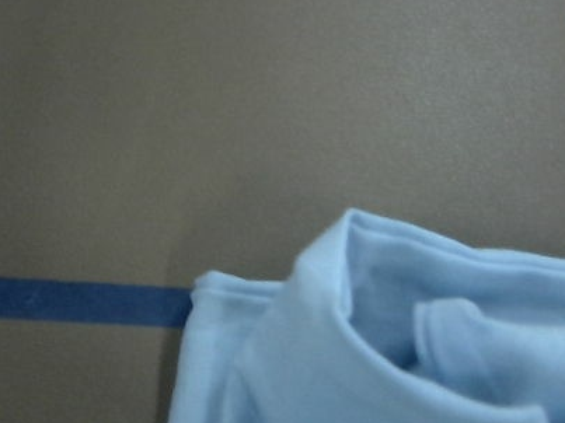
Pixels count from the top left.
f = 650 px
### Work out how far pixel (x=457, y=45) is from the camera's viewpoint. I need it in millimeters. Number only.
212

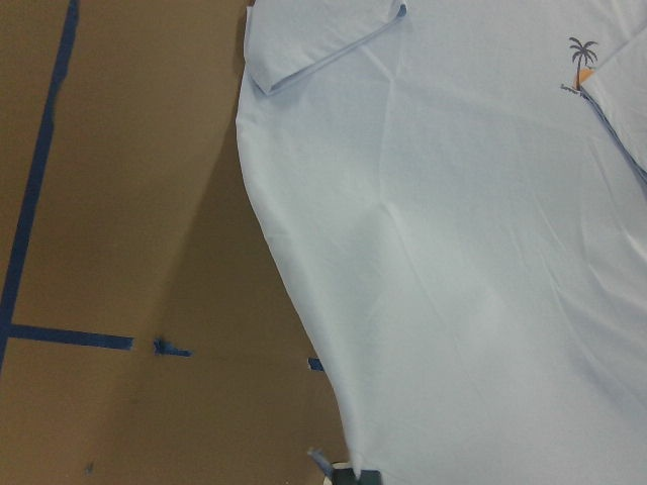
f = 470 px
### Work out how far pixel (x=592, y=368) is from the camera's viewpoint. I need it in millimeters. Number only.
459

